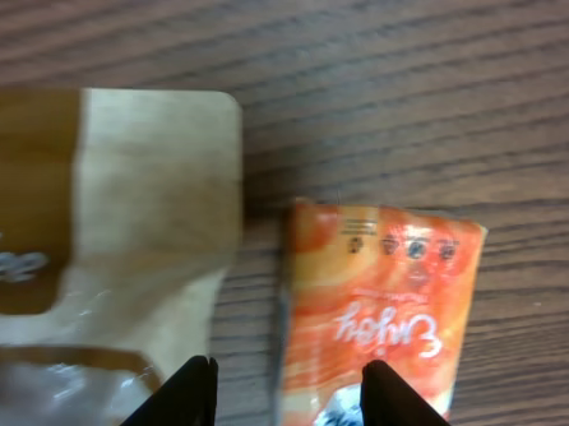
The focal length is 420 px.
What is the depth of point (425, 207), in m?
0.135
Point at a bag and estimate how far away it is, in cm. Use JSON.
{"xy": [64, 189], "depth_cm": 11.3}
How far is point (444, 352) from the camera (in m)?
0.117
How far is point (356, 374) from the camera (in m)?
0.117
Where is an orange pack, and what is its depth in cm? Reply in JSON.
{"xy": [382, 260], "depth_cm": 10.9}
